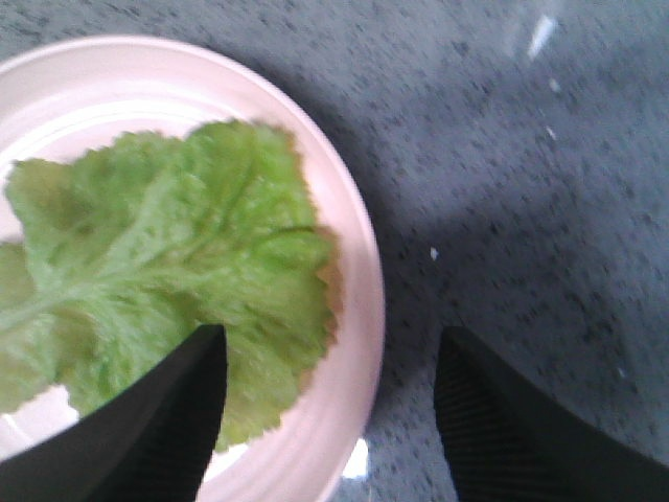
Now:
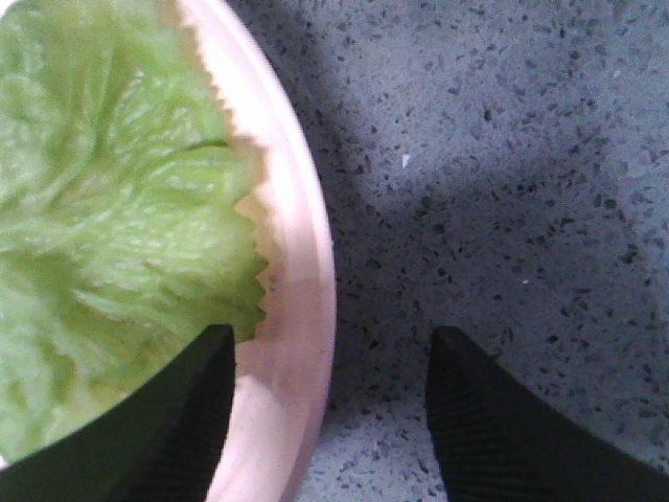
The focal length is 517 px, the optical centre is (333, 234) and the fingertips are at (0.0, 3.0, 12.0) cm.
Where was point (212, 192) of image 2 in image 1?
[301, 261]
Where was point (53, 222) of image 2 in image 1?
[187, 271]
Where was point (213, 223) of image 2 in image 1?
[299, 282]
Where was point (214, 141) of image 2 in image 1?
[303, 227]
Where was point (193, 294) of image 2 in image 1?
[276, 331]
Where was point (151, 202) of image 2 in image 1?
[258, 263]
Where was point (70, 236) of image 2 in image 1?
[197, 282]
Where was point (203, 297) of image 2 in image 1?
[283, 334]
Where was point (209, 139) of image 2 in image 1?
[299, 225]
